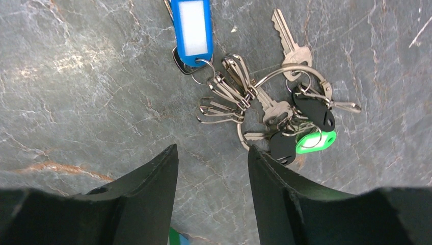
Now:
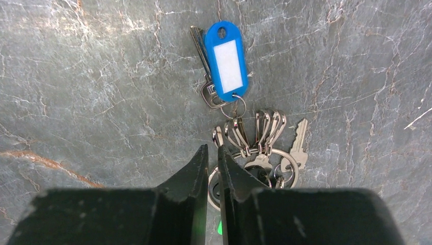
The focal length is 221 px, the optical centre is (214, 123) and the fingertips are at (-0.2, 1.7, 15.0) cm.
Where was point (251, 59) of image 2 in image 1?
[230, 13]
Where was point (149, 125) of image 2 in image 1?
[152, 107]
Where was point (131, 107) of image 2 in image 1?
[129, 94]
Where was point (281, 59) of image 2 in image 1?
[260, 5]
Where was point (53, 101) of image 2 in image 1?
[56, 106]
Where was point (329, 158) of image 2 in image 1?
[339, 99]
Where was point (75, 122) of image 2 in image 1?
[82, 122]
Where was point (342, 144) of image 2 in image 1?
[348, 80]
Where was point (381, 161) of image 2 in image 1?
[394, 88]
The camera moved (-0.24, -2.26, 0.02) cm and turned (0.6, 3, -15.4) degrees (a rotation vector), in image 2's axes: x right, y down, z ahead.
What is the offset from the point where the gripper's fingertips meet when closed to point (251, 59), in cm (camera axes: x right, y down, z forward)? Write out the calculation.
Match in image 1: (230, 13)
Lens distortion: small
With the camera's turn undone = (230, 13) rotated by (-0.6, -3, 15.4) degrees = (246, 23)
Parallax in y = 23 - 59 = -36 px
Pixels from centre = 23 - 123 = -100 px
Depth = (focal length * move down - pixels from centre * move ahead) / parallax = (221 * (-2.26) - (-100) * 0.02) / (-36) = (-499.46 - (-2)) / (-36) = -497.46 / (-36) = 13.8 cm
Right of the camera = (x - centre x) * depth / focal length = (251 - 214) * 13.8 / 221 = 2.3 cm
Down from the camera = (y - centre y) * depth / focal length = (59 - 123) * 13.8 / 221 = -4.0 cm
From the fingertips = (right, down, depth) - fingertips = (2.3, -4.0, 13.8) - (-0.2, 1.7, 15.0) = (2.5, -5.7, -1.2) cm
Between the fingers? no
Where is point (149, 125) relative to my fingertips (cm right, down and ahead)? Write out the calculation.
Match in image 1: (152, 107)
Lens distortion: small
With the camera's turn undone = (152, 107) rotated by (-0.6, -3, 15.4) degrees = (146, 91)
Parallax in y = 91 - 125 = -34 px
Pixels from centre = 91 - 123 = -32 px
Depth = (focal length * move down - pixels from centre * move ahead) / parallax = (221 * (-2.26) - (-32) * 0.02) / (-34) = (-499.46 - (-0.64)) / (-34) = -498.82 / (-34) = 14.7 cm
Right of the camera = (x - centre x) * depth / focal length = (149 - 214) * 14.7 / 221 = -4.3 cm
Down from the camera = (y - centre y) * depth / focal length = (125 - 123) * 14.7 / 221 = 0.1 cm
From the fingertips = (right, down, depth) - fingertips = (-4.3, 0.1, 14.7) - (-0.2, 1.7, 15.0) = (-4.1, -1.6, -0.3) cm
Between the fingers? maybe
